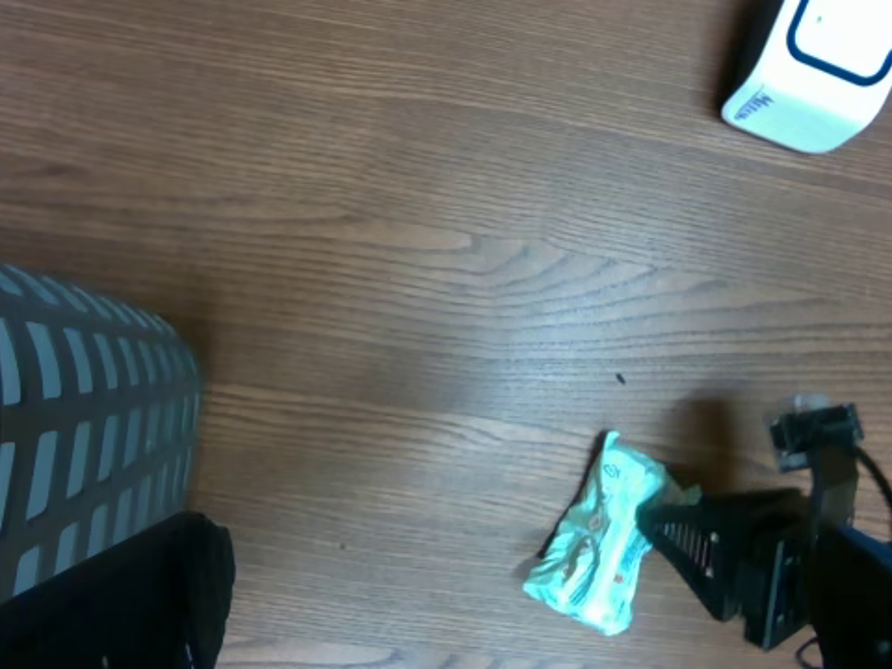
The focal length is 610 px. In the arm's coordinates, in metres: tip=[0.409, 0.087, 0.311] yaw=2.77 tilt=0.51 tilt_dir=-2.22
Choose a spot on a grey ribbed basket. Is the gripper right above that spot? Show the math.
Grey ribbed basket: pixel (86, 456)
Where the gripper would land: (441, 400)
Error right in the image ≈ -0.133 m
Error up in the image ≈ -0.007 m
Image right, in the arm's axes = (cos(yaw), sin(yaw)) = (cos(2.77), sin(2.77)) = (-0.932, 0.363)
Image up, in the arm's axes = (-sin(yaw), cos(yaw)) = (-0.363, -0.932)
Move = error right × image right + error up × image up = -0.133 × (-0.932, 0.363) + (-0.007) × (-0.363, -0.932) = (0.126, -0.042) m
Target = tip + move = (0.409, 0.087) + (0.126, -0.042) = (0.535, 0.045) m
Distance to move = √(0.126² + (-0.042)²) = 0.133 m
Lined up (within 0.02 m)? 0.133 ≥ 0.02, so no
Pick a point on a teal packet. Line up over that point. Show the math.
Teal packet: pixel (580, 582)
Where the gripper would land: (441, 400)
Error right in the image ≈ 0.089 m
Error up in the image ≈ -0.115 m
Image right, in the arm's axes = (cos(yaw), sin(yaw)) = (cos(2.77), sin(2.77)) = (-0.932, 0.363)
Image up, in the arm's axes = (-sin(yaw), cos(yaw)) = (-0.363, -0.932)
Move = error right × image right + error up × image up = 0.089 × (-0.932, 0.363) + (-0.115) × (-0.363, -0.932) = (-0.041, 0.139) m
Target = tip + move = (0.409, 0.087) + (-0.041, 0.139) = (0.368, 0.226) m
Distance to move = √((-0.041)² + 0.139²) = 0.145 m
Already lined up (within 0.02 m)? 0.145 ≥ 0.02, so no
